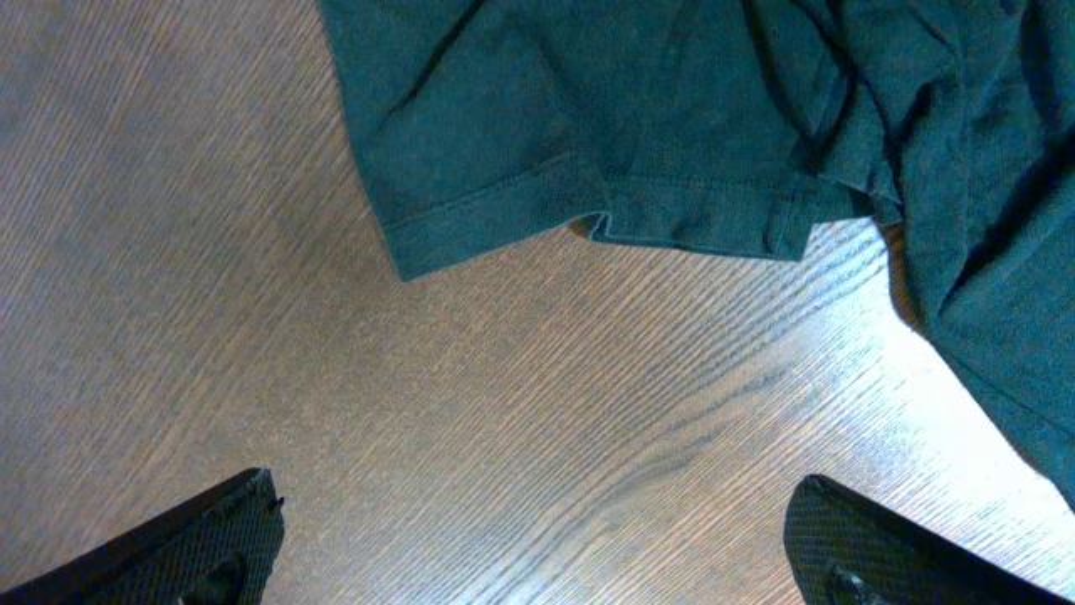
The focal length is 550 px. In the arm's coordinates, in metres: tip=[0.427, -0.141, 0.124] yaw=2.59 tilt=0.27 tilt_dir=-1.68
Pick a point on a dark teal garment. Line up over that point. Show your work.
Dark teal garment: pixel (711, 125)
Spot straight below the gripper: (571, 327)
Offset right in the image ≈ 0.048 m
Offset up in the image ≈ 0.078 m
Image right, in the arm's axes = (cos(yaw), sin(yaw)) = (cos(2.59), sin(2.59)) = (-0.852, 0.524)
Image up, in the arm's axes = (-sin(yaw), cos(yaw)) = (-0.524, -0.852)
Move = offset right × image right + offset up × image up = 0.048 × (-0.852, 0.524) + 0.078 × (-0.524, -0.852) = (-0.082, -0.041) m
New position = tip + move = (0.427, -0.141) + (-0.082, -0.041) = (0.345, -0.182) m
Distance to move = √((-0.082)² + (-0.041)²) = 0.092 m
Lined up already (within 0.02 m)? 0.092 ≥ 0.02, so no
